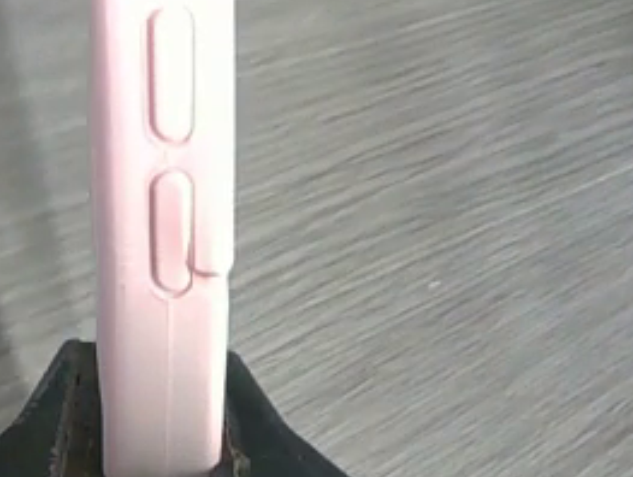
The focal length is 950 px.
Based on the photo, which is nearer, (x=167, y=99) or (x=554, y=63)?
(x=167, y=99)

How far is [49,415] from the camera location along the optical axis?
108 millimetres

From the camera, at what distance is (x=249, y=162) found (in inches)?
9.29

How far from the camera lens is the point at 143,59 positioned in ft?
0.266

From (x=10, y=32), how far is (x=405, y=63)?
4.64 inches

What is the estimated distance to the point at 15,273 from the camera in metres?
0.194

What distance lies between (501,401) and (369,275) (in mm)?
65

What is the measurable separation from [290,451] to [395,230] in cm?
17.1

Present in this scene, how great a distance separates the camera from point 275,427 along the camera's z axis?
10.8 cm

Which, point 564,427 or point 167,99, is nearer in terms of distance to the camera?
point 167,99

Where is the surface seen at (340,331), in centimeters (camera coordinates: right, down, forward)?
(0.6, 2.4, 25.3)

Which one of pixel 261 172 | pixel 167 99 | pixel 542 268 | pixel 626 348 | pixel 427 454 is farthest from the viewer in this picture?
pixel 626 348

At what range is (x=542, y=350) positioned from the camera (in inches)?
12.08

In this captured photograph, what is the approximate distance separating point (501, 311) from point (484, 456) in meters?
0.043

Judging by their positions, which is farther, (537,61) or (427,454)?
(537,61)

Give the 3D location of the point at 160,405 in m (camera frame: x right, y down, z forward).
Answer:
(-0.015, 0.016, 0.090)

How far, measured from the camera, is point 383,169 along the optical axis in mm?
265

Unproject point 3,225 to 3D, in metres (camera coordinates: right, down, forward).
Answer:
(-0.066, -0.003, 0.193)

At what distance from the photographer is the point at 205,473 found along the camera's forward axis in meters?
0.092

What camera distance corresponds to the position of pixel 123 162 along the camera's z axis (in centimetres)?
8.3

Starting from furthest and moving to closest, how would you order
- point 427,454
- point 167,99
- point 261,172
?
point 427,454, point 261,172, point 167,99

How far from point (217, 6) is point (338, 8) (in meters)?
0.182

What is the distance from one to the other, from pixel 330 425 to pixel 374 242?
51 mm
